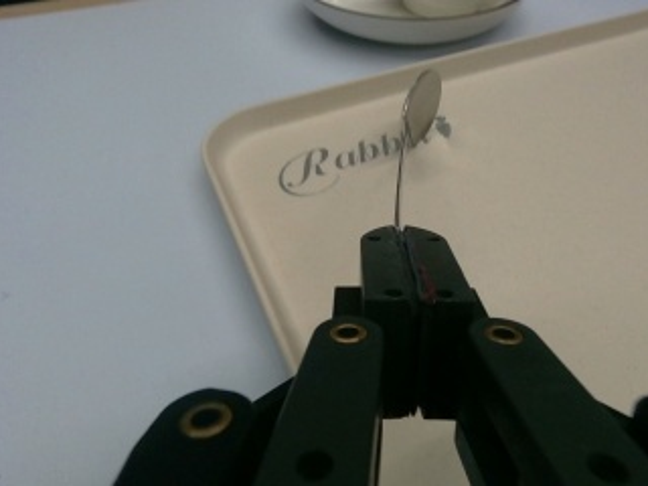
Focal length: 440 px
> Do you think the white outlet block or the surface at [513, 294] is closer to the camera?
No white outlet block visible
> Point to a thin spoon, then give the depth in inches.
[420, 108], 9.0 inches
